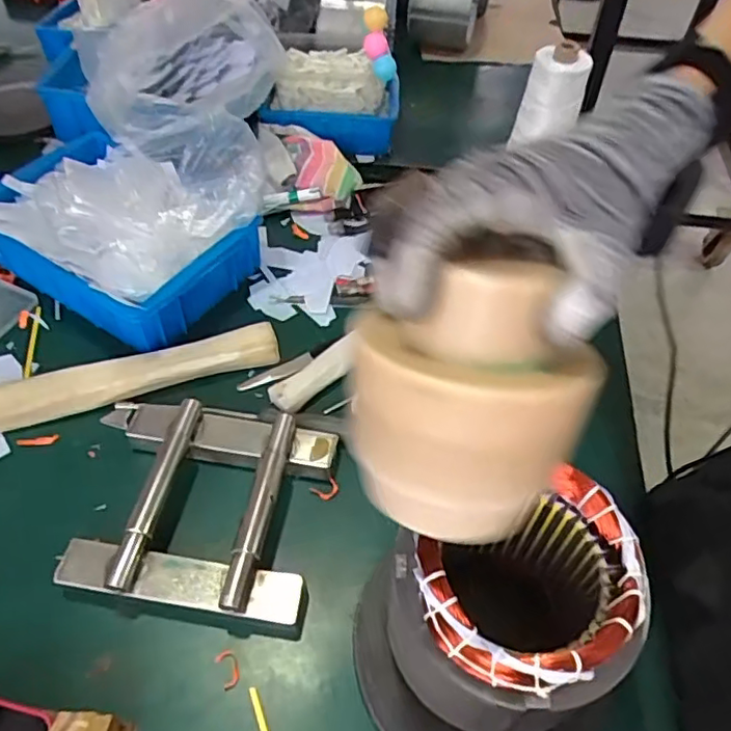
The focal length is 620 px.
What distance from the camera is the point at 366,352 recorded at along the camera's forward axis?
0.876ft

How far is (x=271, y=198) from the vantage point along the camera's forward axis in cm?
79.5

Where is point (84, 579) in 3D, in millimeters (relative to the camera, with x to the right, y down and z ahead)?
(-222, 170, 494)

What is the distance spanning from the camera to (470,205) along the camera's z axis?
0.823 feet

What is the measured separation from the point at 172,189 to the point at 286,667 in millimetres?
513

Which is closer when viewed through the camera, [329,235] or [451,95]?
[329,235]

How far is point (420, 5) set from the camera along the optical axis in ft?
3.402

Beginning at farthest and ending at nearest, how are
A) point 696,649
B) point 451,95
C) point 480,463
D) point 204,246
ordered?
point 451,95 > point 204,246 > point 696,649 > point 480,463

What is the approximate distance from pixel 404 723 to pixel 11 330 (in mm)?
549

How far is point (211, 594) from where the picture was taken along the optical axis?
490mm

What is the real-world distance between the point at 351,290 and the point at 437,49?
1.987ft

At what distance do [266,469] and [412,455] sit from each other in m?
0.301

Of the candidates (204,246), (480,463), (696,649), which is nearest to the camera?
(480,463)

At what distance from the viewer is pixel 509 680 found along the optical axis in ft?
1.105

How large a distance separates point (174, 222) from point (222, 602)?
0.379m

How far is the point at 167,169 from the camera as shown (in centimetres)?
69.8

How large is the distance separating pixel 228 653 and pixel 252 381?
264mm

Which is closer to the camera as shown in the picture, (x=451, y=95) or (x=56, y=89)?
(x=56, y=89)

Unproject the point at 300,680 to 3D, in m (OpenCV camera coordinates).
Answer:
(-0.049, 0.240, 0.475)

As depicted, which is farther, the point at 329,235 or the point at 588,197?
the point at 329,235

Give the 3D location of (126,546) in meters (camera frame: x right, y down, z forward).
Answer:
(-0.188, 0.142, 0.491)

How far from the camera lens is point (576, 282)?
24.9 cm

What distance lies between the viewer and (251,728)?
0.457m
